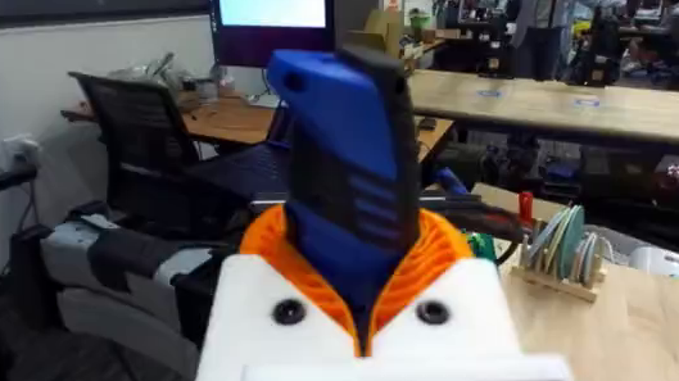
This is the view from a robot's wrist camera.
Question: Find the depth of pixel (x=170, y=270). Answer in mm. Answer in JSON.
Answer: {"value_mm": 408}

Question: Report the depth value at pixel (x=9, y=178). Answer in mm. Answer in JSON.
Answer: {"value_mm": 1034}

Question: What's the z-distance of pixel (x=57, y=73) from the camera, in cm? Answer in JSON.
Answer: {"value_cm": 196.7}

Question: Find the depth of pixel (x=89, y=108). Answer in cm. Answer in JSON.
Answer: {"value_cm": 197.8}

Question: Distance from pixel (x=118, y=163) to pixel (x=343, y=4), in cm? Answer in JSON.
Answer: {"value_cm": 174.7}

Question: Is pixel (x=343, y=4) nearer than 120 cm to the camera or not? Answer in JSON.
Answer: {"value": false}

